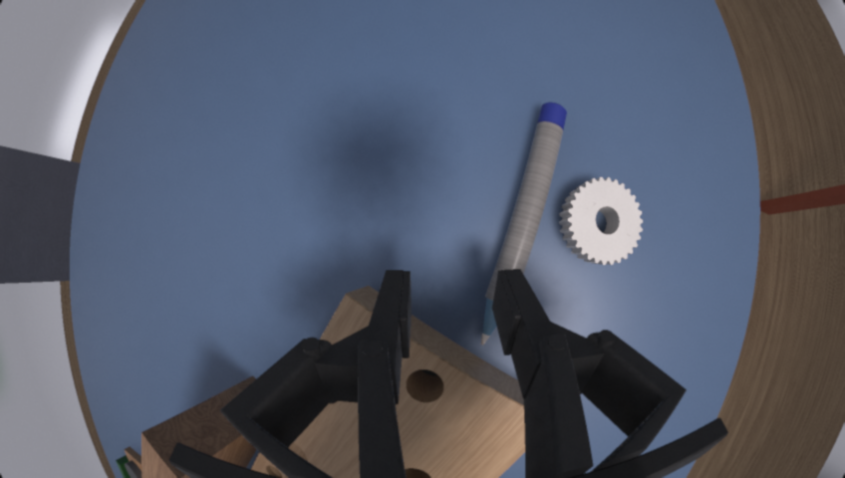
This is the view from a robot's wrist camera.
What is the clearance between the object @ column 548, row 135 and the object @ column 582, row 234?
~1 cm.
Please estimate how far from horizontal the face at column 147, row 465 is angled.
~0 deg.
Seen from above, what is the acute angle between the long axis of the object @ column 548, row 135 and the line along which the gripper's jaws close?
~71 deg.
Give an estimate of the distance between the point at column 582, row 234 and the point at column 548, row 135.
~5 cm.
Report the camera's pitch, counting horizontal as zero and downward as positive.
~81 deg.
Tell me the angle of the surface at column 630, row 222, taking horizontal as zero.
~0 deg.
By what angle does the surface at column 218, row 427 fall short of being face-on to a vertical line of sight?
~90 deg.
